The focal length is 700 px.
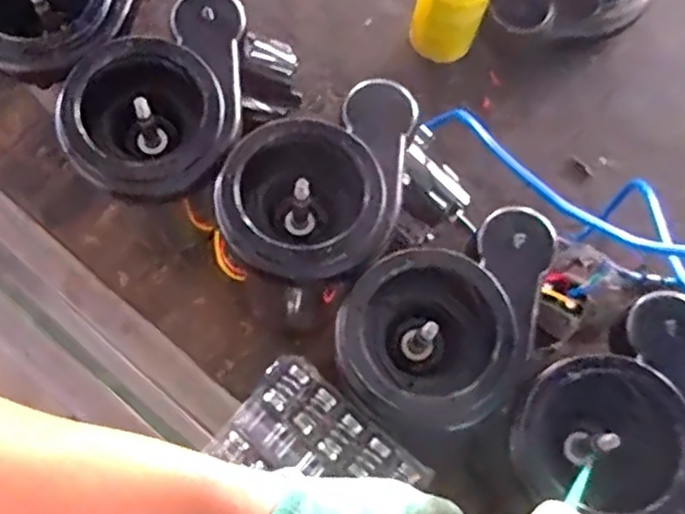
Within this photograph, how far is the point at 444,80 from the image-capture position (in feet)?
2.388

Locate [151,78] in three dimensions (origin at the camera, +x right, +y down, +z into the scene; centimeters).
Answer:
(-14.0, -12.9, 51.5)

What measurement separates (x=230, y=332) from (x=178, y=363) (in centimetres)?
5.4

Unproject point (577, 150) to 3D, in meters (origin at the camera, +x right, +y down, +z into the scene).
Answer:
(0.232, -0.104, 0.714)

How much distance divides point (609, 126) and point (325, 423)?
415mm

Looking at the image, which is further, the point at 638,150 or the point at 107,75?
the point at 638,150

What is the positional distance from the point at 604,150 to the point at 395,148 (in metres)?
0.311

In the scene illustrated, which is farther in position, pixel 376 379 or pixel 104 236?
pixel 104 236

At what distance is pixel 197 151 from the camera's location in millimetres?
478

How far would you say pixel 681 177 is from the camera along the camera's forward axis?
696 mm

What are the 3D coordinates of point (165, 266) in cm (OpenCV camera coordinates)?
(-16.9, 1.0, 65.9)

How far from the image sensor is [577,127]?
72.3 cm

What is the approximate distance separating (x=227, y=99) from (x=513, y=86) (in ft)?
1.148

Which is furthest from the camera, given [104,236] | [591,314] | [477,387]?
[104,236]

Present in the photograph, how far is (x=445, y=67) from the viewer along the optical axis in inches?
28.77

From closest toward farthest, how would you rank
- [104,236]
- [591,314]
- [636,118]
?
[591,314], [104,236], [636,118]

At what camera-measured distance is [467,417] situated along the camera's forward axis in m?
0.429

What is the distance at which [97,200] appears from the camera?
66.4cm

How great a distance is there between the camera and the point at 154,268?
65.8 cm

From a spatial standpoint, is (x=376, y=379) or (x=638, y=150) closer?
(x=376, y=379)

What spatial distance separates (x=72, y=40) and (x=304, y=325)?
0.289 m

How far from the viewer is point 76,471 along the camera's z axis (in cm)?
30.8

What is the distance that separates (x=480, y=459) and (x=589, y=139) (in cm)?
33.7
